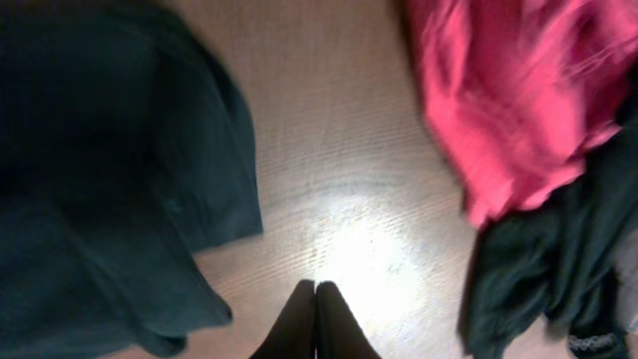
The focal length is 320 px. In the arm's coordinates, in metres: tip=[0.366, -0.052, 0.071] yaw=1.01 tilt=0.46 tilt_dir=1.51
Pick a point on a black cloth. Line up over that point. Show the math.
Black cloth: pixel (134, 213)
Where the gripper would land: (258, 220)
Gap right in the picture ≈ -0.050 m
Gap up in the picture ≈ 0.017 m
Picture right, in the arm's axes = (cos(yaw), sin(yaw)) = (cos(1.01), sin(1.01)) = (0.532, 0.847)
Picture up, in the arm's axes = (-sin(yaw), cos(yaw)) = (-0.847, 0.532)
Move = gap right * picture right + gap up * picture up = -0.050 * (0.532, 0.847) + 0.017 * (-0.847, 0.532) = (-0.041, -0.033) m
New position = tip + move = (0.366, -0.052) + (-0.041, -0.033) = (0.325, -0.085) m
Length of the move = sqrt((-0.041)^2 + (-0.033)^2) = 0.053 m
Already lined up (within 0.02 m)? 0.053 >= 0.02, so no
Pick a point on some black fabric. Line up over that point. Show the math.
Black fabric: pixel (543, 267)
Where the gripper would land: (258, 220)
Gap right in the picture ≈ 0.216 m
Gap up in the picture ≈ -0.063 m
Picture right, in the arm's axes = (cos(yaw), sin(yaw)) = (cos(1.01), sin(1.01)) = (0.532, 0.847)
Picture up, in the arm's axes = (-sin(yaw), cos(yaw)) = (-0.847, 0.532)
Move = gap right * picture right + gap up * picture up = 0.216 * (0.532, 0.847) + (-0.063) * (-0.847, 0.532) = (0.168, 0.149) m
New position = tip + move = (0.366, -0.052) + (0.168, 0.149) = (0.534, 0.097) m
Length of the move = sqrt(0.168^2 + 0.149^2) = 0.225 m
Already lined up (within 0.02 m)? 0.225 >= 0.02, so no
